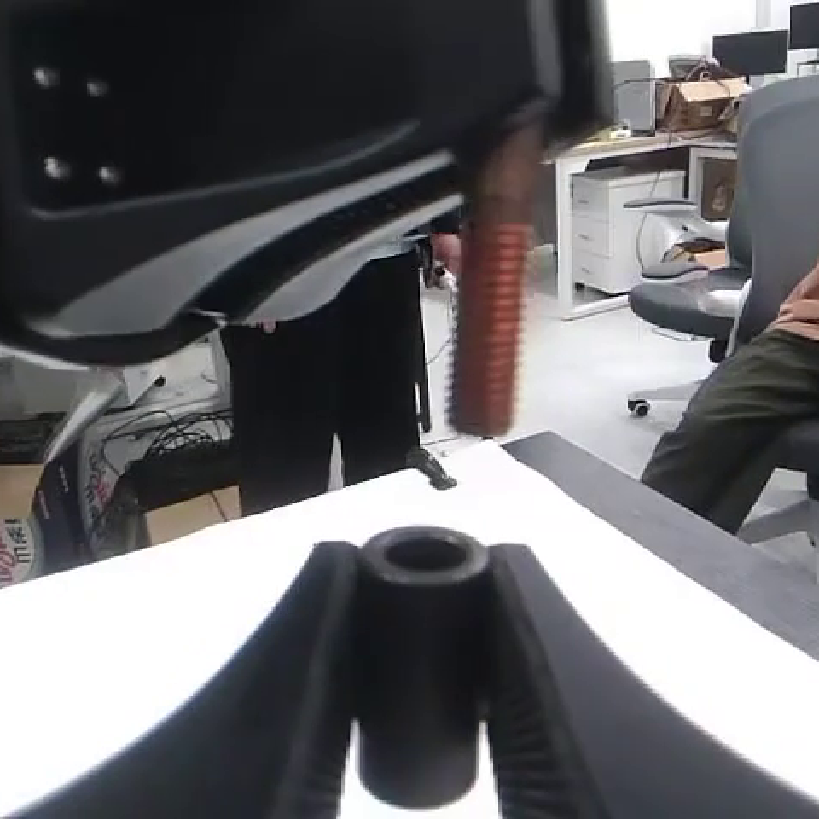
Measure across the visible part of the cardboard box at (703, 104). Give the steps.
True size ≈ 18.7 cm
Opposite edges: (702, 80), (704, 128)
Size in pixels = sqrt((704 - 702)^2 + (128 - 80)^2) = 48 px
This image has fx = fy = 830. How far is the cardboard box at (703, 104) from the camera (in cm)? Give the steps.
Depth = focal length * true size / size in pixels = 830 * 18.7 / 48 = 323.4 cm
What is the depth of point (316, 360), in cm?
127.4
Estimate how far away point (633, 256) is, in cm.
350.9
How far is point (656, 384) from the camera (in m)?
2.746
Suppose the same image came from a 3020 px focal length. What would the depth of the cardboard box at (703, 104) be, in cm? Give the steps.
Depth = focal length * true size / size in pixels = 3020 * 18.7 / 48 = 1176.5 cm
